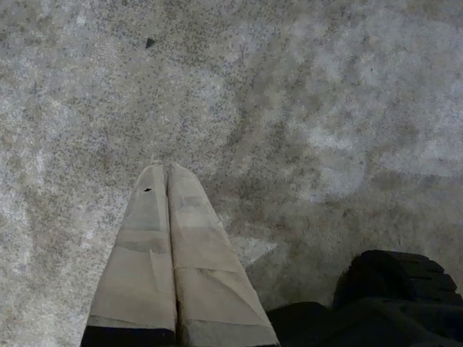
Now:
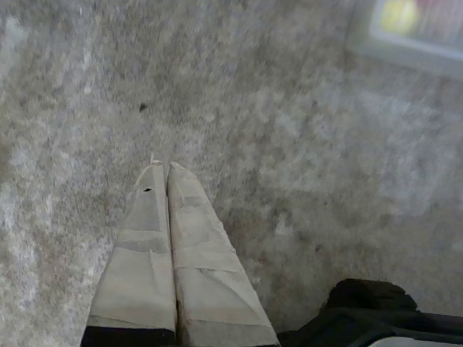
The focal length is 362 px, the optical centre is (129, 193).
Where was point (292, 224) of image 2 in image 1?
[320, 186]
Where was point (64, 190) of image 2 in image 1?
[57, 144]
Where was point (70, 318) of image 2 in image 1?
[68, 282]
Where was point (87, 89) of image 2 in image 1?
[80, 19]
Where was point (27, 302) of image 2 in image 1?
[21, 266]
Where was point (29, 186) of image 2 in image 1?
[16, 140]
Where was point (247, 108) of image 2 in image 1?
[279, 44]
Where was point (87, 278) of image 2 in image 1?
[85, 241]
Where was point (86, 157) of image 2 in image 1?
[81, 106]
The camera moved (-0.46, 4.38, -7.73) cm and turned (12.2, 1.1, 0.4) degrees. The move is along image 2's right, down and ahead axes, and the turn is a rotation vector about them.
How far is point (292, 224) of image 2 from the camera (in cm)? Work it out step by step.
Match in image 1: (320, 186)
Lens distortion: small
Corrected for the turn = (320, 186) rotated by (-12.2, -1.1, -0.4) degrees = (315, 262)
Parallax in y = 262 - 224 = 38 px
Pixels from centre = 262 - 193 = 69 px
Depth = (focal length * move down - pixels from centre * move ahead) / parallax = (362 * 4.38 - 69 * (-7.73)) / 38 = (1585.56 - (-533.37)) / 38 = 2118.93 / 38 = 55.8 cm
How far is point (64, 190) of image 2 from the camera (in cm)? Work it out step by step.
Match in image 1: (57, 144)
Lens distortion: small
Corrected for the turn = (57, 144) rotated by (-12.2, -1.1, -0.4) degrees = (50, 222)
Parallax in y = 222 - 190 = 32 px
Pixels from centre = 222 - 193 = 29 px
Depth = (focal length * move down - pixels from centre * move ahead) / parallax = (362 * 4.38 - 29 * (-7.73)) / 32 = (1585.56 - (-224.17)) / 32 = 1809.73 / 32 = 56.6 cm
